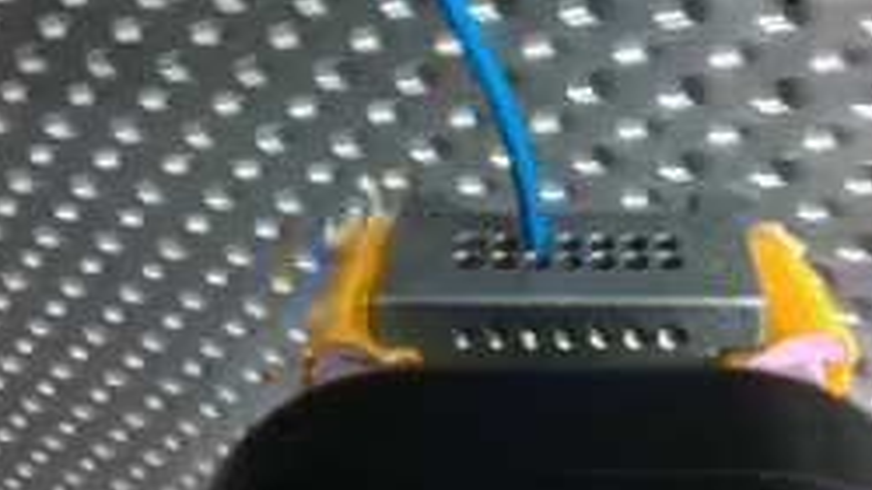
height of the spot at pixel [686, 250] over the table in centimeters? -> 9.9
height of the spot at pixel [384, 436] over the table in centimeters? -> 13.9
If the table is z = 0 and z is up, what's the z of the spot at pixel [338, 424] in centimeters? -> 13.9
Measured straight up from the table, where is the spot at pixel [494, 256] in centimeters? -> 10.4
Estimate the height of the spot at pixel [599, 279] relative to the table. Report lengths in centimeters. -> 10.6
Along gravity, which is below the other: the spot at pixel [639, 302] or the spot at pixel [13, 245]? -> spot at pixel [13, 245]
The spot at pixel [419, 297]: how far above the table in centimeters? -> 11.2
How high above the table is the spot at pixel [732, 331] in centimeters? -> 10.8
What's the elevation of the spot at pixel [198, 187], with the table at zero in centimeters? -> 0.0
